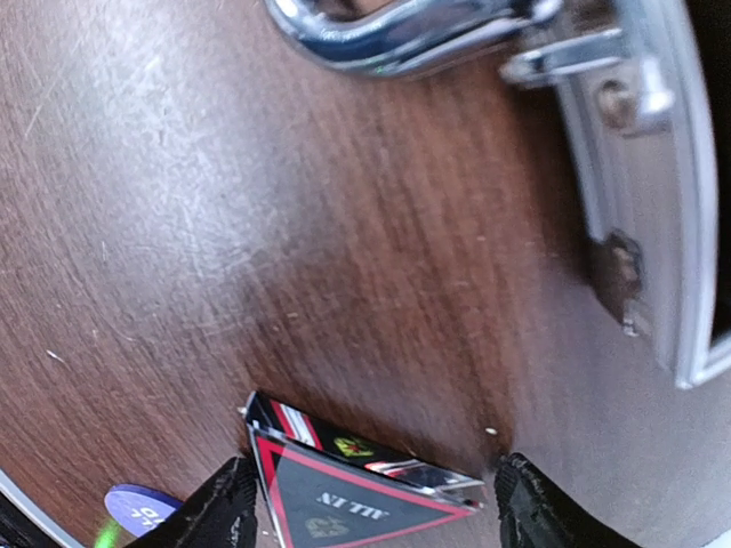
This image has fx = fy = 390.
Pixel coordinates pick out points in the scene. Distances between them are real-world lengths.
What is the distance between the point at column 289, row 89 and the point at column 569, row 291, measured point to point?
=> That's roughly 6.5 centimeters.
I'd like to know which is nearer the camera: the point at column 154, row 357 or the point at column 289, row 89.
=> The point at column 289, row 89, I think.
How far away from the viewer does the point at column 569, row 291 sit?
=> Close to 7.3 centimeters.
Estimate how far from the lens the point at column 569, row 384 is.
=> That's 8.3 centimeters.
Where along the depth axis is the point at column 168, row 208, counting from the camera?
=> Estimated at 6.5 centimeters.
